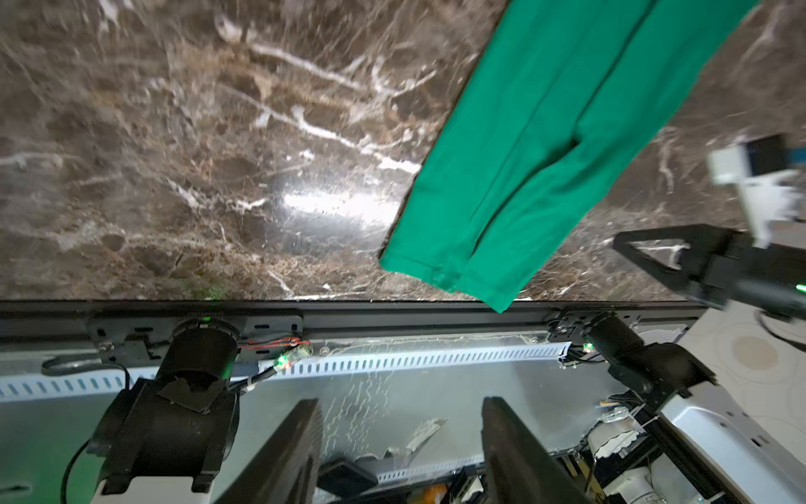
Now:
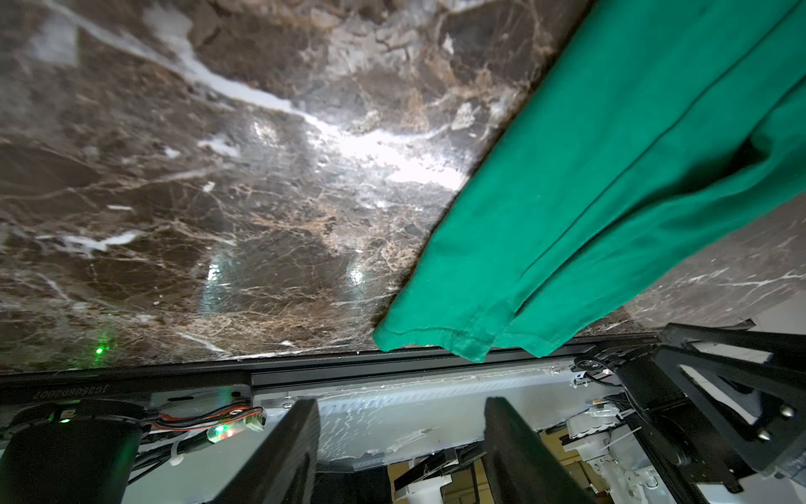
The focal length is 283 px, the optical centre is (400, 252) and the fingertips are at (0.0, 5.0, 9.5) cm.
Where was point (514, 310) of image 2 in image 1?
[471, 250]
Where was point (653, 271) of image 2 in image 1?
[560, 232]
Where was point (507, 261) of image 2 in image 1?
[460, 205]
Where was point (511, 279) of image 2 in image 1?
[464, 222]
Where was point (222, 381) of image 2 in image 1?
[287, 313]
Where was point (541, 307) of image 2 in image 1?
[490, 256]
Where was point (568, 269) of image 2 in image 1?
[498, 218]
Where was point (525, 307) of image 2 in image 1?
[477, 248]
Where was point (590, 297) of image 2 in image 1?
[524, 253]
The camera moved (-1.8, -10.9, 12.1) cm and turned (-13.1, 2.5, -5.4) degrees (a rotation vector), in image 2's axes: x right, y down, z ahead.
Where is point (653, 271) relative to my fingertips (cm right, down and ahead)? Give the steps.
Match in image 1: (560, 232)
Lens distortion: small
With the camera's turn undone = (560, 232) rotated by (13.1, -2.5, 5.4) degrees = (554, 181)
Parallax in x = 554 - 653 = -99 px
Pixels from centre = 554 - 400 = 154 px
Depth = (focal length * move right - pixels from centre * move ahead) / parallax = (283 * (-1.8) - 154 * 12.1) / (-99) = (-509.4 - 1863.4) / (-99) = -2372.8 / (-99) = 24.0 cm
Right of the camera: about 21.6 cm
Down from the camera: about 1.5 cm
From the fingertips = (right, down, depth) - fingertips = (21.6, 1.5, 24.0) - (0.0, 5.0, 9.5) = (21.6, -3.5, 14.5) cm
Is that point where the fingertips would close? no
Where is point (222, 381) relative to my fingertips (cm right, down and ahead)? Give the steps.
Match in image 1: (287, 313)
Lens distortion: small
With the camera's turn undone = (287, 313) rotated by (13.1, -2.5, 5.4) degrees = (272, 237)
Parallax in y = 237 - 381 = -144 px
Pixels from centre = 237 - 252 = -15 px
Depth = (focal length * move down - pixels from centre * move ahead) / parallax = (283 * (-10.9) - (-15) * 12.1) / (-144) = (-3084.7 - (-181.5)) / (-144) = -2903.2 / (-144) = 20.2 cm
Right of the camera: about -12.7 cm
Down from the camera: about 8.6 cm
From the fingertips = (right, down, depth) - fingertips = (-12.7, 8.6, 20.2) - (0.0, 5.0, 9.5) = (-12.7, 3.6, 10.7) cm
Is that point where the fingertips would close? no
